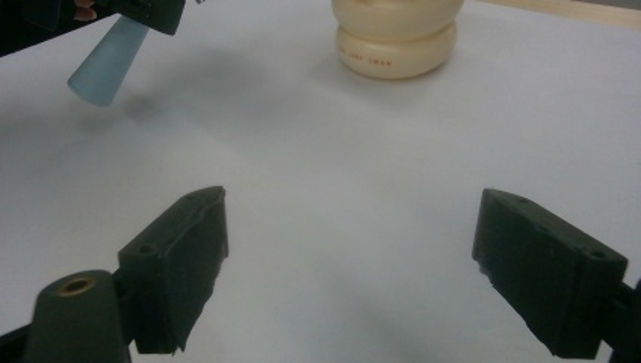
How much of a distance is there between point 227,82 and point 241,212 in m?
0.157

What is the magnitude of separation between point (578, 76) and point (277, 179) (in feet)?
0.804

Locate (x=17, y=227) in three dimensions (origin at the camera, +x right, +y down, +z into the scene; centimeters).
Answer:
(-20.0, 3.1, 21.6)

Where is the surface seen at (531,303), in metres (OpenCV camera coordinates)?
(0.049, 0.028, 0.076)

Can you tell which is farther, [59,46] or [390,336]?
[59,46]

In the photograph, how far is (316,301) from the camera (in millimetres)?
162

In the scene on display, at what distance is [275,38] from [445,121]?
213 mm

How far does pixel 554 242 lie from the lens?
0.228ft

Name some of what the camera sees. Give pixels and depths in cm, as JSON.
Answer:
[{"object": "brush handle", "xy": [105, 64], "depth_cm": 23.7}, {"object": "jar", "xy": [396, 38], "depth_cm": 24.8}]

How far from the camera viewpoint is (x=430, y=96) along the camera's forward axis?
25.9 centimetres

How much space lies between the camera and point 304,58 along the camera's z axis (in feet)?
1.051

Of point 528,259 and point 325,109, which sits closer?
point 528,259

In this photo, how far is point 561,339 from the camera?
6.9 cm

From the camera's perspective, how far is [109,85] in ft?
0.800

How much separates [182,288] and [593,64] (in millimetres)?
335

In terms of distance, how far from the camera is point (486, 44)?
0.299 m

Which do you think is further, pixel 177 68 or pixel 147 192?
pixel 177 68

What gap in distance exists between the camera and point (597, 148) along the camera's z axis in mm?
205
